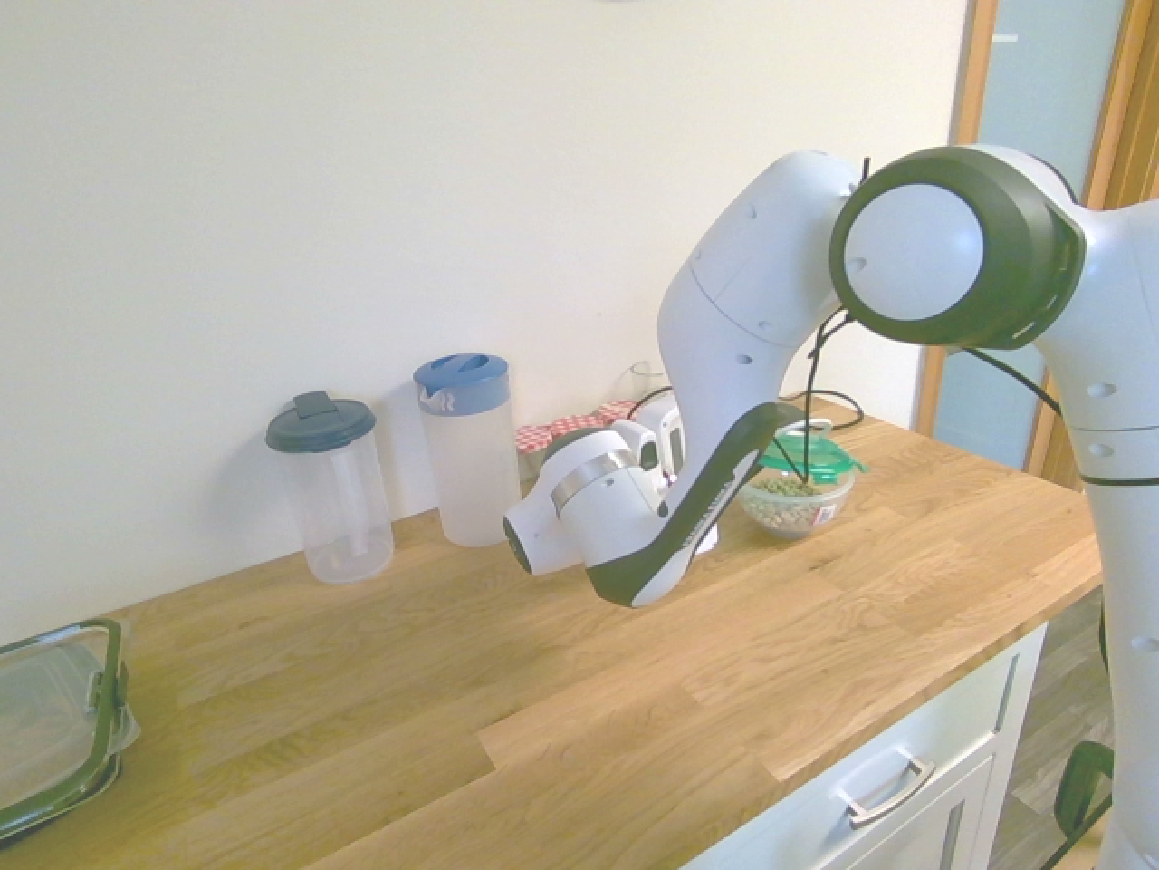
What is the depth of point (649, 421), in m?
0.799
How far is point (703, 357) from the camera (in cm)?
51.7
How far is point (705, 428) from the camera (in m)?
0.542
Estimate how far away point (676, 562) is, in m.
0.633
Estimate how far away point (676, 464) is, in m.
0.821
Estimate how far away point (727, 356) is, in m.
0.509
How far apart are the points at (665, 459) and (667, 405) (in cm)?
6.3
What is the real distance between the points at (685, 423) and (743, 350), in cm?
7.8
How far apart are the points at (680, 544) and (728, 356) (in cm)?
18.1
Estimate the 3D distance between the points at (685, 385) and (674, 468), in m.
0.295
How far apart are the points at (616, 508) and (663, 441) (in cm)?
15.7
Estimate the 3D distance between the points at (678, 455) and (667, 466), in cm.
2.9
